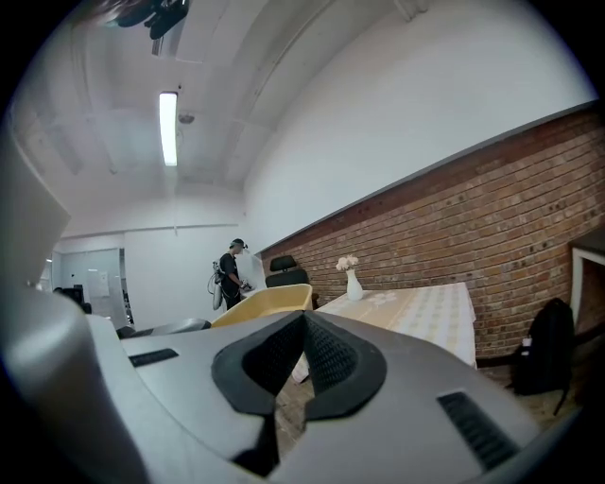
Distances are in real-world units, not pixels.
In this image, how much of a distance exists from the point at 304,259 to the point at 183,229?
97.53 inches

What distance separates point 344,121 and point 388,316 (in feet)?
4.817

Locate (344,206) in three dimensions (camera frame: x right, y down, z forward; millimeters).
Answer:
(338, -279, 1143)

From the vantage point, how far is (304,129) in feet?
4.633

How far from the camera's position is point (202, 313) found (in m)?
2.191

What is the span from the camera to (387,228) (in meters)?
1.014

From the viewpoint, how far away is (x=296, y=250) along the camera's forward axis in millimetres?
1976

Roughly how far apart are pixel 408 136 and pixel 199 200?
3501 mm

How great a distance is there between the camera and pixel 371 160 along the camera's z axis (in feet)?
3.001

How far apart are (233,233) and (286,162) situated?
6.458 feet

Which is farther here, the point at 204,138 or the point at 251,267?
the point at 251,267

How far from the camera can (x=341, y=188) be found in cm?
114.5

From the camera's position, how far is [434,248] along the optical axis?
0.755m

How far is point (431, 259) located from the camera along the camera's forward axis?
0.770 m

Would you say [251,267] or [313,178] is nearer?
[313,178]

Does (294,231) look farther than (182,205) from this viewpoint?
No

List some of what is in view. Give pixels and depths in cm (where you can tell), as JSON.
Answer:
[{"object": "container", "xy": [266, 306]}, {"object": "table", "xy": [416, 304], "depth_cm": 54.4}]

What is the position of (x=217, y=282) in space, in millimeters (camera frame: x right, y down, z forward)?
(-1375, 674, 2045)
